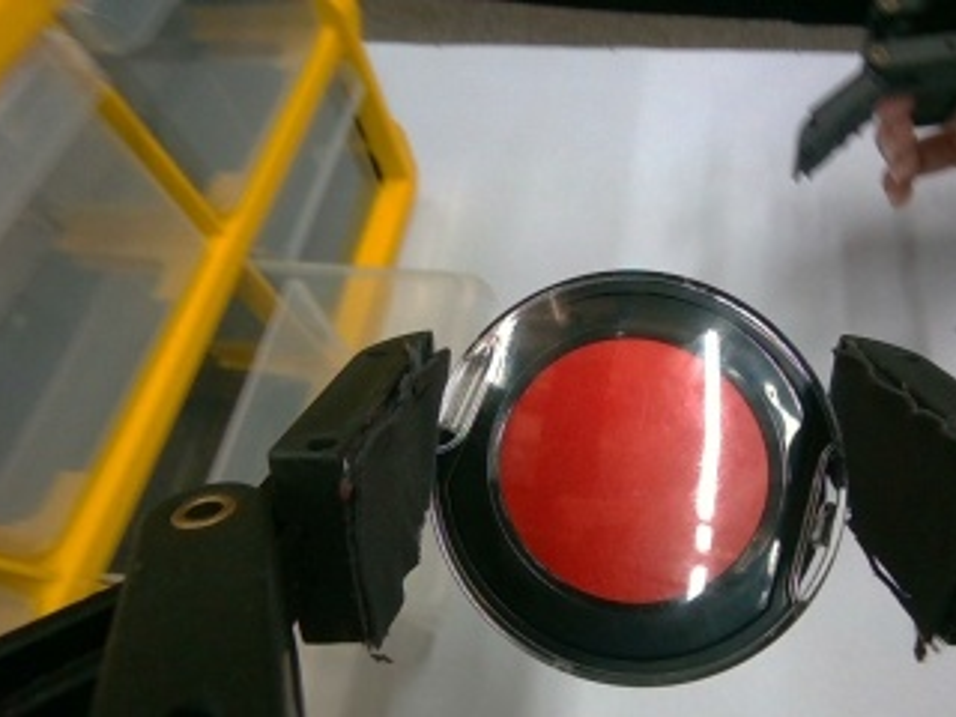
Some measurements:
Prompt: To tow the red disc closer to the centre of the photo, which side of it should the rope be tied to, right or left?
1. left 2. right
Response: 1

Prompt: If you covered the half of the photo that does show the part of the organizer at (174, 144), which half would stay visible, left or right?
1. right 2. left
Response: 1

